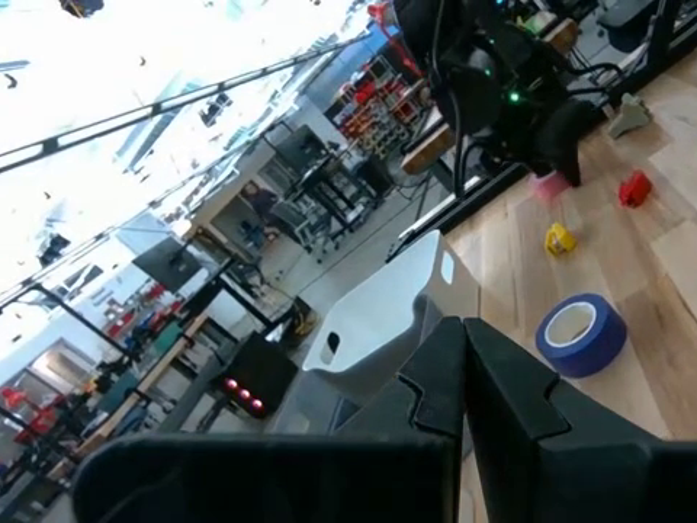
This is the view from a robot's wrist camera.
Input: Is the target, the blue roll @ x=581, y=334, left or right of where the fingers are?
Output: right
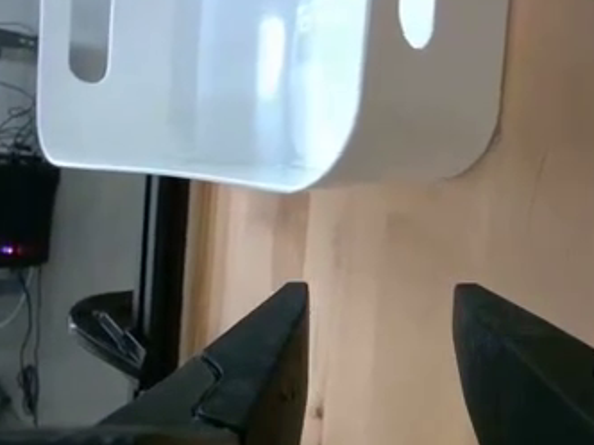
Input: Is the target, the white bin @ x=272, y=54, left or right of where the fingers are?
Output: left
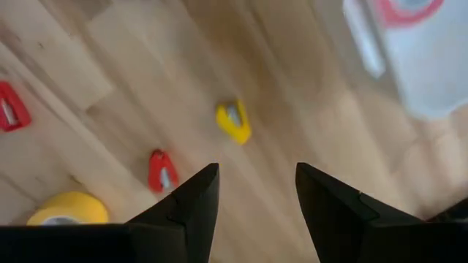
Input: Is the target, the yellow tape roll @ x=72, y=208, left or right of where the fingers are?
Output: left
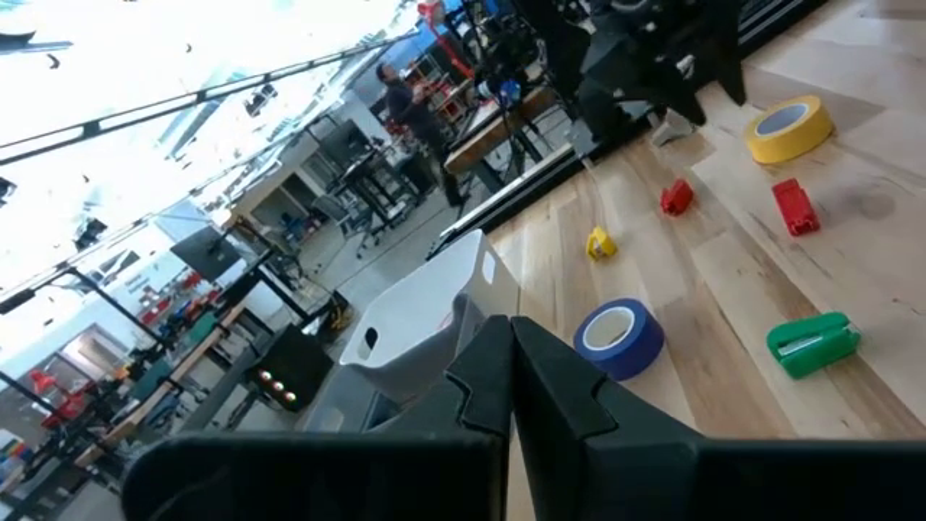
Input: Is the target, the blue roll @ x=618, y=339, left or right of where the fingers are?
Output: right
